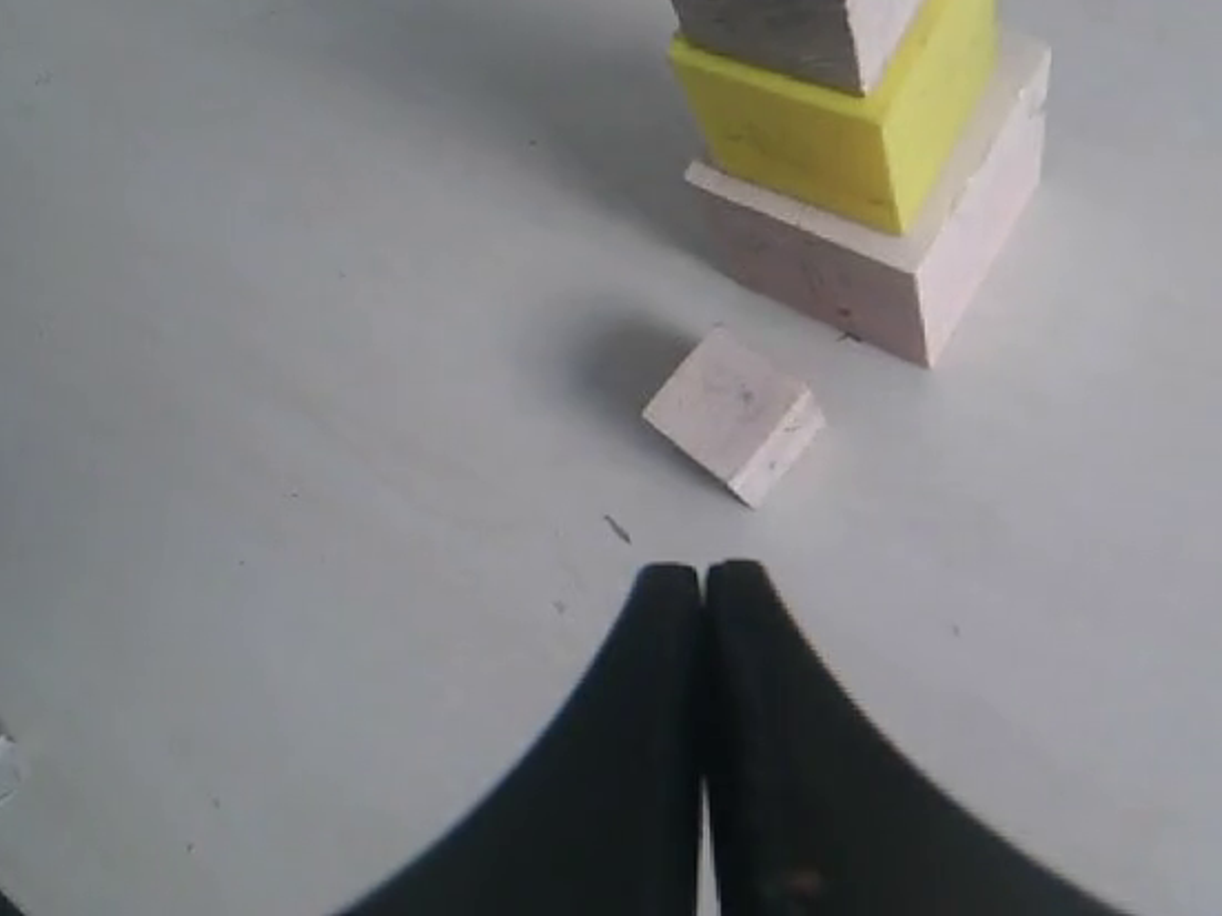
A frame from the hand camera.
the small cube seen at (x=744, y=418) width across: 51 mm
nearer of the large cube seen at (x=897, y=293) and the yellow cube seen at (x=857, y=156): the yellow cube
